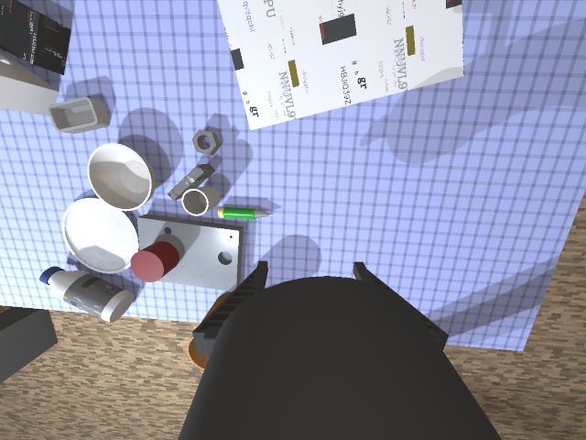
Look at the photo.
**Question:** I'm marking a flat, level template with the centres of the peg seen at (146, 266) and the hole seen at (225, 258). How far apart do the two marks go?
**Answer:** Around 4 inches

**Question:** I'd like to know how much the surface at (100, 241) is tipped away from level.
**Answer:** Around 0 degrees

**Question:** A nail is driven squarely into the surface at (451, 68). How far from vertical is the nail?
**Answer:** Around 0 degrees

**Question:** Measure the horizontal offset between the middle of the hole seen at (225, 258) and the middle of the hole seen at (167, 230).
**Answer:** Around 4 inches

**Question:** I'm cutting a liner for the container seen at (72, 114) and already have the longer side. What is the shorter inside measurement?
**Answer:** Around 1 inch

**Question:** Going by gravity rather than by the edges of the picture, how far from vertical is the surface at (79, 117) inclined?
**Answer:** Around 90 degrees

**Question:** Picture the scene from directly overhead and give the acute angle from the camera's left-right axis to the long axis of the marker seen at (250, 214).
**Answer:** Around 2 degrees

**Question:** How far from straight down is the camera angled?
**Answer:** Around 16 degrees

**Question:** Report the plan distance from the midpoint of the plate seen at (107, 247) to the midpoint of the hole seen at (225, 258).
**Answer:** Around 9 inches

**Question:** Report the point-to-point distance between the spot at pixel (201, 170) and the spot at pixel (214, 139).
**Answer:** Around 2 inches

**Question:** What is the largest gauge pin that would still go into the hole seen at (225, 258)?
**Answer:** Around 1 inch

